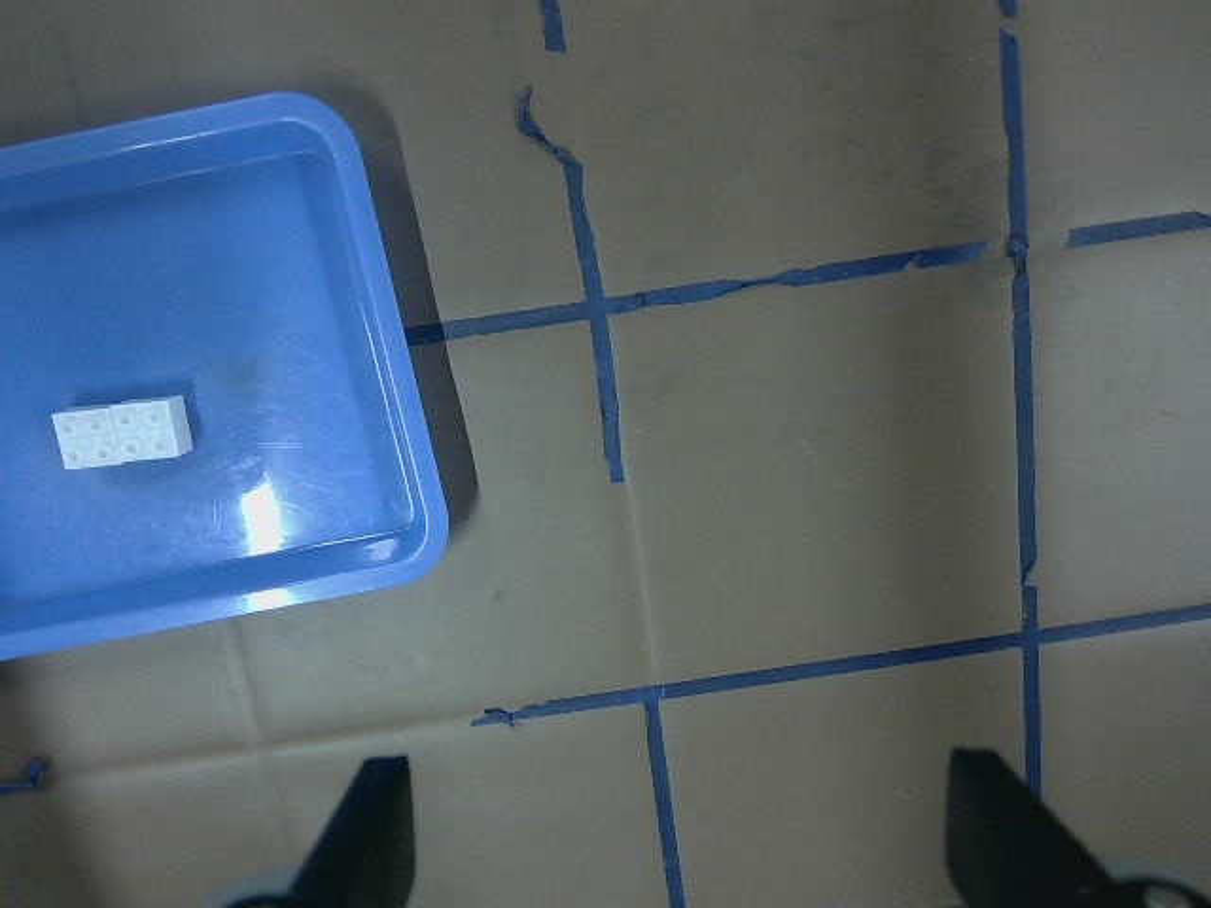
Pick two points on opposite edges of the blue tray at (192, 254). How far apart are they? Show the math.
Actual size: about 26.4 cm
Opposite edges: (135, 124), (229, 615)
Apparent size = sqrt((229 - 135)^2 + (615 - 124)^2) = 500 px
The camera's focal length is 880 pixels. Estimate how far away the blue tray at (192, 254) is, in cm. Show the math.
Depth = focal length * actual size / apparent size = 880 * 26.4 / 500 = 46.5 cm
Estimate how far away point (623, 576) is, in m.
0.529
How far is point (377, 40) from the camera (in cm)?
45.7
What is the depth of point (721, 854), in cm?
57.7
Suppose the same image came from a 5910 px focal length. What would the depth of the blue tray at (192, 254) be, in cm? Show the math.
Depth = focal length * actual size / apparent size = 5910 * 26.4 / 500 = 312.0 cm
